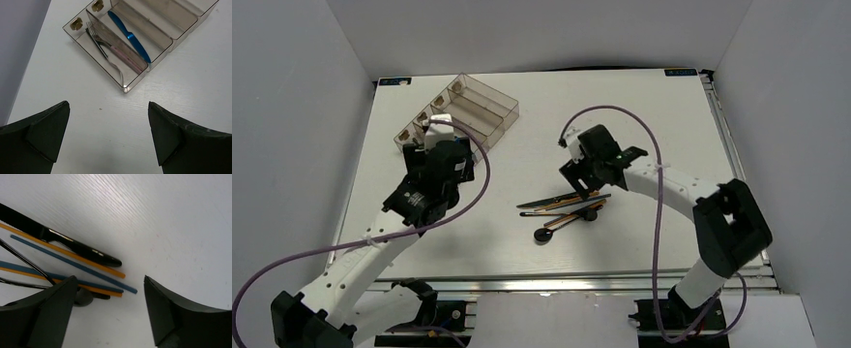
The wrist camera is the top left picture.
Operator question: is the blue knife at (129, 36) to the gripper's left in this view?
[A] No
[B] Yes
[A]

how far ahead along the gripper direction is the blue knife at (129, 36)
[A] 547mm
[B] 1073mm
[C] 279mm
[C]

